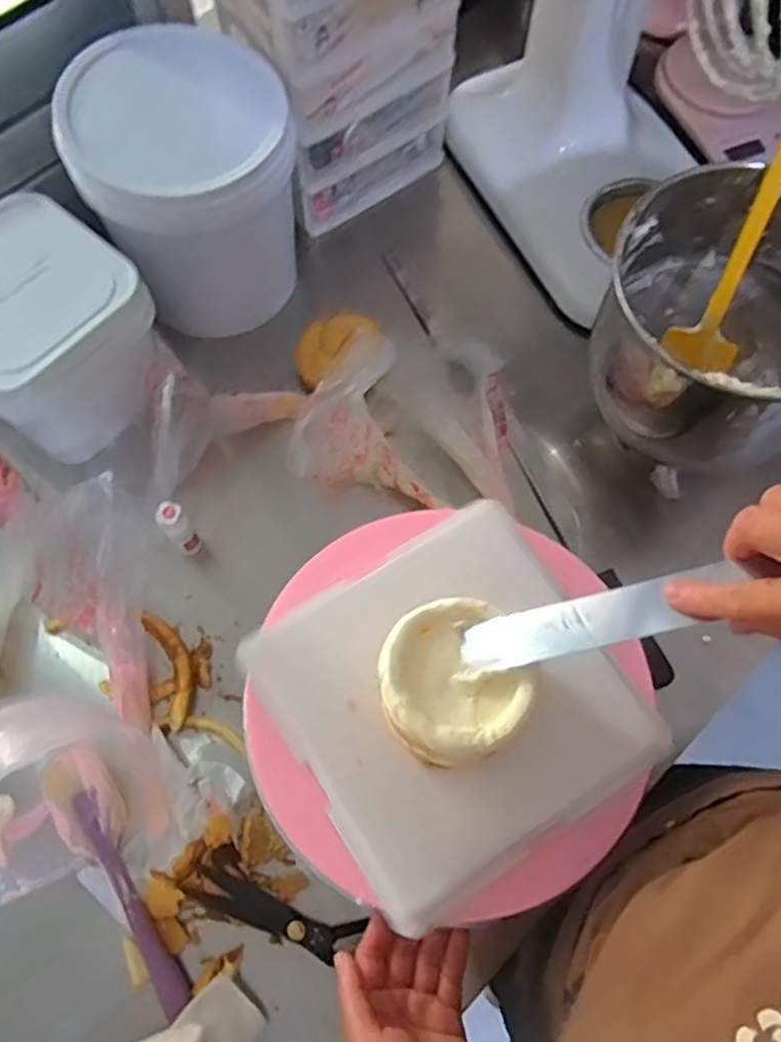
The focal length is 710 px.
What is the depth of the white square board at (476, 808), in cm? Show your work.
Edges: (340, 578), (548, 900)
Real size ≈ 26.6 cm
Size in pixels = sqrt((548 - 340)^2 + (900 - 578)^2) = 383 px
Distance from the camera = focal length * real size / size in pixels = 710 * 26.6 / 383 = 49.3 cm
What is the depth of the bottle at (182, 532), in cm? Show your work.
Edges: (161, 502), (198, 554)
Real size ≈ 5.9 cm
Size in pixels = sqrt((198 - 161)^2 + (554 - 502)^2) = 64 px
Distance from the camera = focal length * real size / size in pixels = 710 * 5.9 / 64 = 65.5 cm
